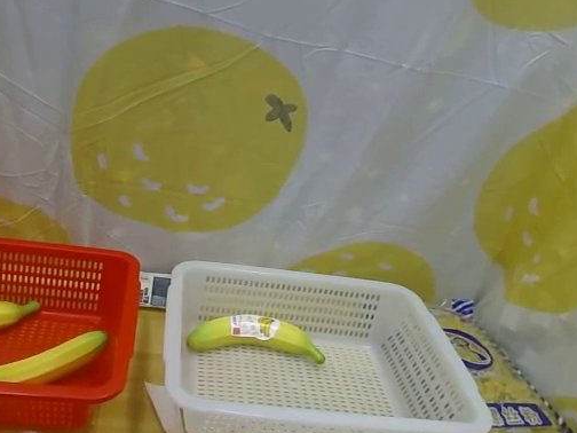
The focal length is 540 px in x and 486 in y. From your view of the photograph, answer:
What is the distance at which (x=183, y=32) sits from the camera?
642 millimetres

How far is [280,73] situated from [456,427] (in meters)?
0.505

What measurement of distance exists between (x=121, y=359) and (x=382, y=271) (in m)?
0.484

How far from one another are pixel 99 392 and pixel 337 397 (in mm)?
321

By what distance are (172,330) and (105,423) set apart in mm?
137

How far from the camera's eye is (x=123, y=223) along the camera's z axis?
0.782 metres

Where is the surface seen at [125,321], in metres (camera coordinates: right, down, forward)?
(-0.186, 0.135, 0.602)

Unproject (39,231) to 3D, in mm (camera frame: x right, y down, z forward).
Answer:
(-377, 25, 777)

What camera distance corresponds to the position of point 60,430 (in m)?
0.553

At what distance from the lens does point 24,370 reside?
54.0 centimetres

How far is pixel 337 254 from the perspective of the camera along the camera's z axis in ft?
2.857

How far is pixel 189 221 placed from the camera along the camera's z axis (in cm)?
80.3

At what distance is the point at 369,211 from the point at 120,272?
38.2 cm

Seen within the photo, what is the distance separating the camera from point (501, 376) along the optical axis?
77.7 cm

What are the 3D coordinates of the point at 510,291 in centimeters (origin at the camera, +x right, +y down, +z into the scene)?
(32.9, 12.6, 88.0)

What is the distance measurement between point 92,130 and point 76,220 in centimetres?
16.5

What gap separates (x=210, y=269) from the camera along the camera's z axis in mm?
741

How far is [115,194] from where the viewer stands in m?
0.752
